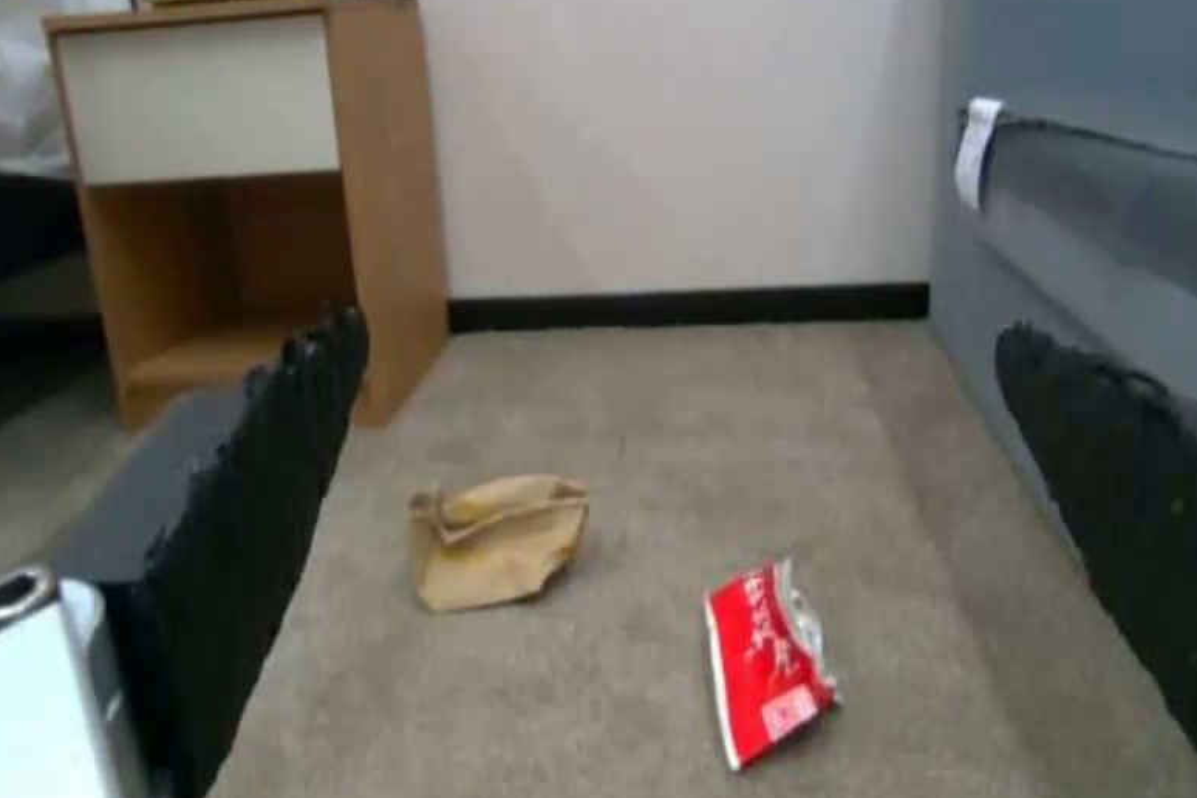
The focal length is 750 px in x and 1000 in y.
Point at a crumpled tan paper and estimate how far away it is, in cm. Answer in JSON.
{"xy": [498, 538], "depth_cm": 74.7}
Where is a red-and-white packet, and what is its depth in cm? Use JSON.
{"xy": [770, 664], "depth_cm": 59.9}
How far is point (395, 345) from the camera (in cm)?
110.8
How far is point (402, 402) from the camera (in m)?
1.12
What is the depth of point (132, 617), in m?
0.07
